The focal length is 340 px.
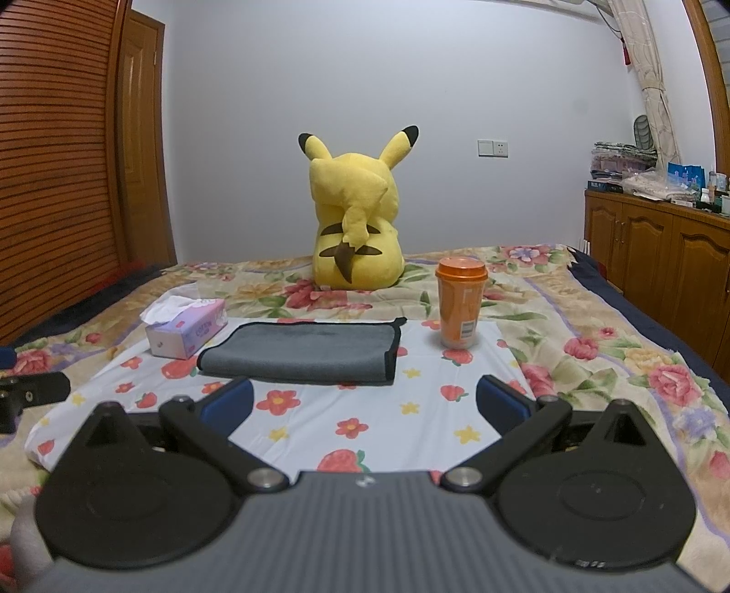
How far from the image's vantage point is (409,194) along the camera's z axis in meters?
1.723

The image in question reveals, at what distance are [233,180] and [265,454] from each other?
1.806 meters

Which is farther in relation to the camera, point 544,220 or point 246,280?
point 544,220

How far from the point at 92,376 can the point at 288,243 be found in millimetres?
1499

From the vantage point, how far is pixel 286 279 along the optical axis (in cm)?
98.0

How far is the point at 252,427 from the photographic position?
0.357 m

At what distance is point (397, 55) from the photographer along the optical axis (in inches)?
57.26

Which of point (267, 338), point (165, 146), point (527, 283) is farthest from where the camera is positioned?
point (165, 146)

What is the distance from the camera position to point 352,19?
138.5cm

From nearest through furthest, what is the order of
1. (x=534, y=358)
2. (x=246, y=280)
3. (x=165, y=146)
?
(x=534, y=358) < (x=246, y=280) < (x=165, y=146)

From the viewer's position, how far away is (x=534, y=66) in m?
1.378

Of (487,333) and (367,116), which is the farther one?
(367,116)

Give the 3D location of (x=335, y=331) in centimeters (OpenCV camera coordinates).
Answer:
(-5.4, 5.5, 57.7)

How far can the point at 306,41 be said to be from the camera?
1.449 m

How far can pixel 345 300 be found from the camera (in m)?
0.796

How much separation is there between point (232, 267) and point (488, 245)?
133.8 centimetres

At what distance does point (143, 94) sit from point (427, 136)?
1697mm

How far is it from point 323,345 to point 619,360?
0.505 meters

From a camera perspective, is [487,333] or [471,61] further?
[471,61]

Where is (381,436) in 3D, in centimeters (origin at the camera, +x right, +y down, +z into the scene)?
(1.5, 14.7, 34.3)

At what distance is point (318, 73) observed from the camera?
152.0 cm

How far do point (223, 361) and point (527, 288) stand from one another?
72.0cm

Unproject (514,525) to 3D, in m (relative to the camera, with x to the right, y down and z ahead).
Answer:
(0.023, 0.036, 0.041)
